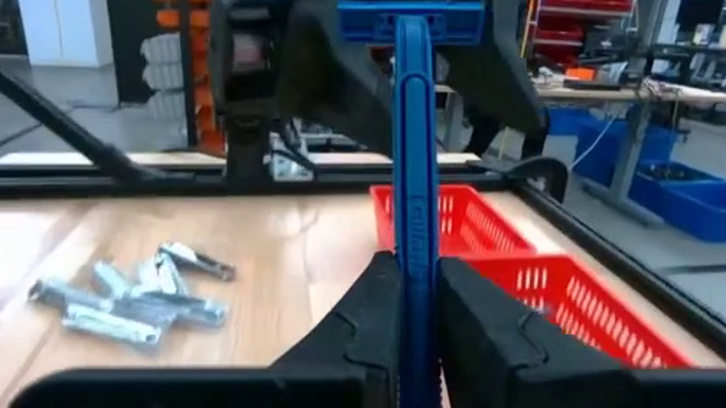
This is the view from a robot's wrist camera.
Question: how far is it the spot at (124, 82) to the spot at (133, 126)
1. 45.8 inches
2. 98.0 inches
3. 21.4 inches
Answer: 3

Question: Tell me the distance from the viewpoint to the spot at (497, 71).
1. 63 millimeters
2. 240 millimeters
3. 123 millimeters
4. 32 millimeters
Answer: 2

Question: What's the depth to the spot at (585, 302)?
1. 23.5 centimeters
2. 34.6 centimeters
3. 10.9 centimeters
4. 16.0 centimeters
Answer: 2

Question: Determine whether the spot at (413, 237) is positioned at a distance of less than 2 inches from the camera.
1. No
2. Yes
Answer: 1

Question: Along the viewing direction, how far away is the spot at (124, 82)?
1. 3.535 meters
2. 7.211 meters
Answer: 1

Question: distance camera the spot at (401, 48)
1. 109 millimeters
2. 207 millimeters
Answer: 1

